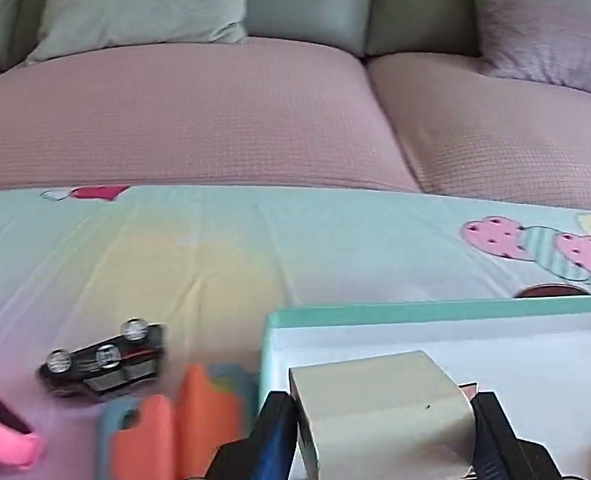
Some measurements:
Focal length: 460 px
Tell me which of the point at 347,162 and the white box at 383,427 sits nearer to the lens. Answer: The white box at 383,427.
Tell me which of the teal-rimmed tray at 454,306 and the cartoon-print sheet at 155,251 sits nearer to the lens. Answer: The teal-rimmed tray.
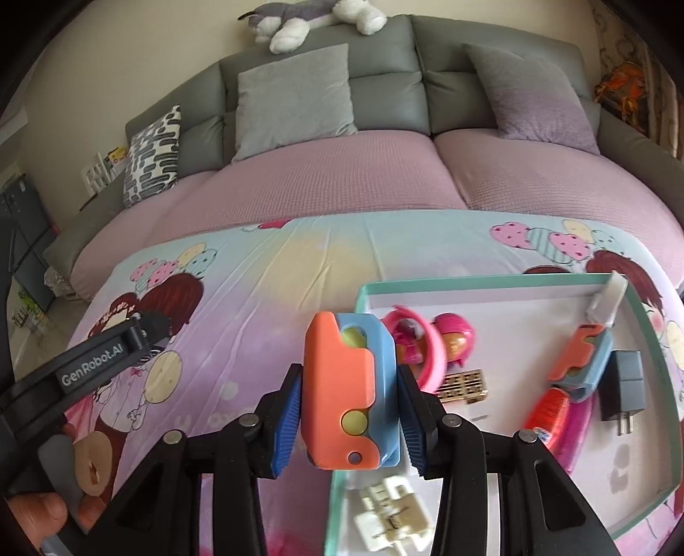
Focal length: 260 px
Tell me which of the cartoon blanket at 265,282 and the teal tray at 491,284 sits nearer to the lens. Answer: The teal tray.
Tell me which of the orange-and-blue toy at 346,385 and the grey sofa at 384,77 sits nearer to the lens. Answer: The orange-and-blue toy.
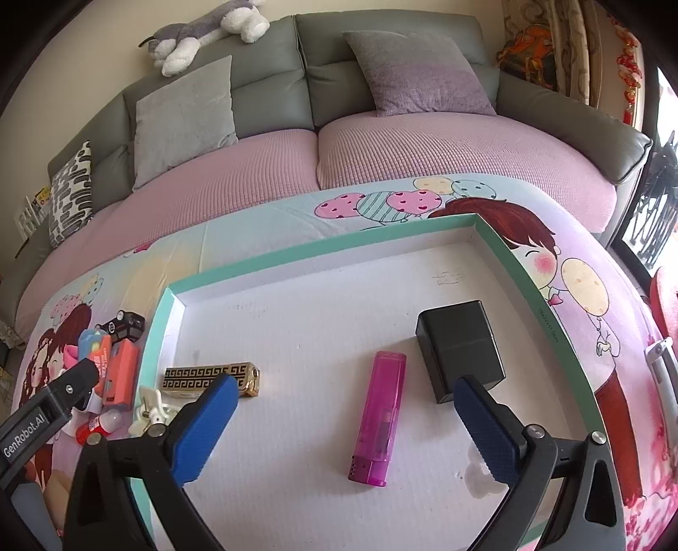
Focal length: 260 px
Tell me which of the white clip at 148,411 and the gold-patterned case at 204,377 sits nearer to the lens. Answer: The white clip.
Tell me which of the black box at 460,348 and the point at 379,223 sits nearer to the lens. Answer: The black box at 460,348.
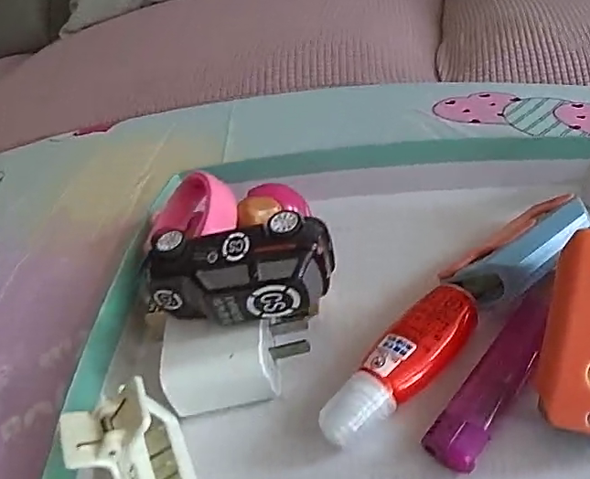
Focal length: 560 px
Tell me which of the point at 39,81 and the white charger plug at 219,375 sits nearer to the lens. Answer: The white charger plug at 219,375.
Tell me which of the point at 477,55 and the glossy black toy car at 240,270 sits nearer to the lens. Answer: The glossy black toy car at 240,270.
